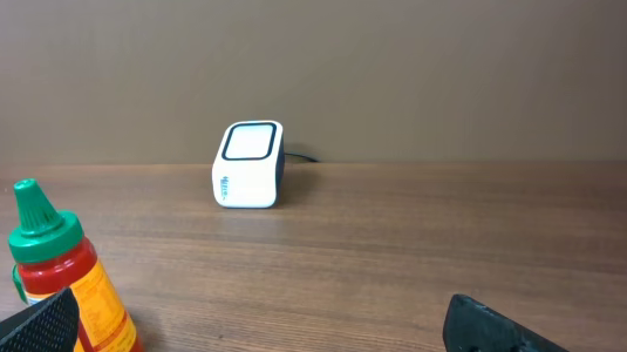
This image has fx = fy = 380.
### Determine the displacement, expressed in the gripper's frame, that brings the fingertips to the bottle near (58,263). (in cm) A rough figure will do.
left by 12, down by 7 and forward by 11

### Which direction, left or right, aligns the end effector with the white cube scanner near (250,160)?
left

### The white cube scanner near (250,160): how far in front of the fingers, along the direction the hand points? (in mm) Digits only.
405

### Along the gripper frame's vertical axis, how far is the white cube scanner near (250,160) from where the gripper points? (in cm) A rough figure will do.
down by 13

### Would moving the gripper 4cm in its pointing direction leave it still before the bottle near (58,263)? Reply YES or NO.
YES.

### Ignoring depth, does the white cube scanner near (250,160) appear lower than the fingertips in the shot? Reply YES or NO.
NO.

